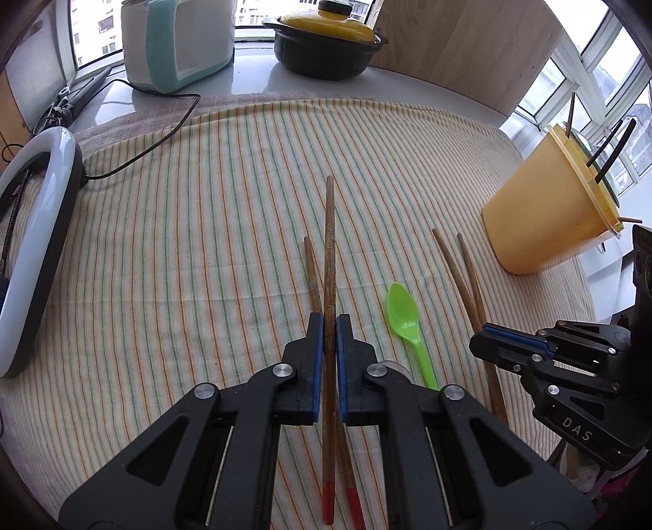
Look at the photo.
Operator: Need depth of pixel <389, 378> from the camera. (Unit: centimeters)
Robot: 7.3
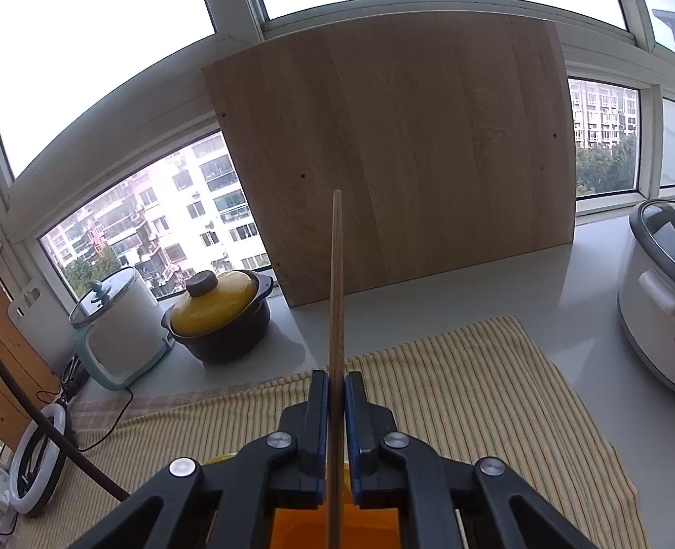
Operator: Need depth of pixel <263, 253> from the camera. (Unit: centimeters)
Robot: 59.5
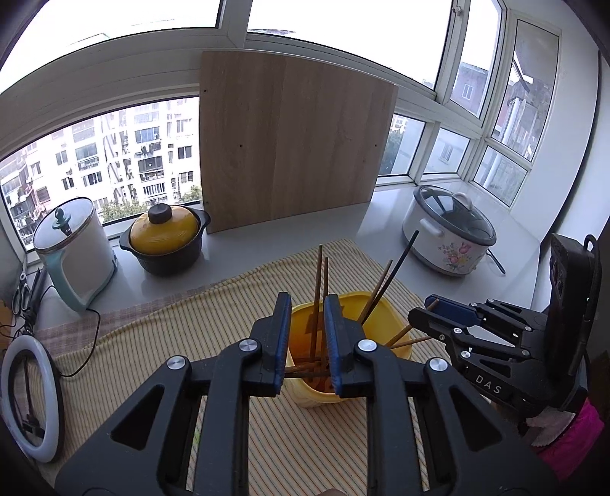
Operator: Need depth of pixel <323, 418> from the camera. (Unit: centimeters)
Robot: 26.8
